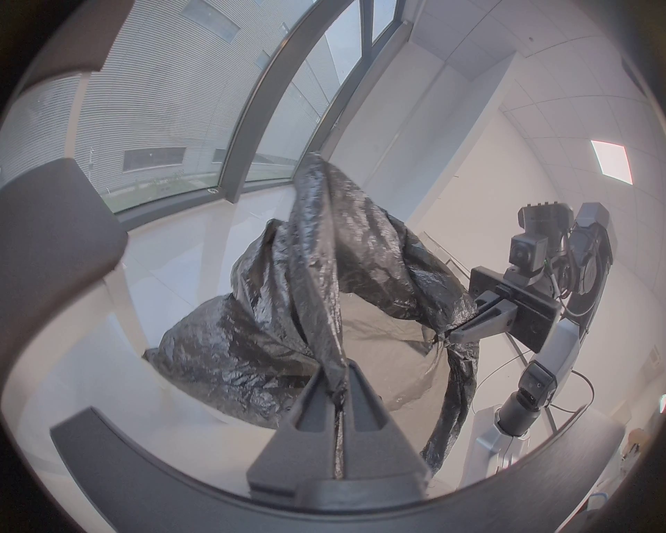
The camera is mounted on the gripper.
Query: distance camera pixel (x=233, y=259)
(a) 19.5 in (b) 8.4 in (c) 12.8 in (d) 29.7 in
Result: d
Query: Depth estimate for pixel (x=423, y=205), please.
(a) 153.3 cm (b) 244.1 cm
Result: a
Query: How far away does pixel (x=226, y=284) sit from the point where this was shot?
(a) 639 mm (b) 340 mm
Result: a
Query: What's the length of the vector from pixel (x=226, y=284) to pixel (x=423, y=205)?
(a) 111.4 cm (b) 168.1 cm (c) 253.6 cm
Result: b
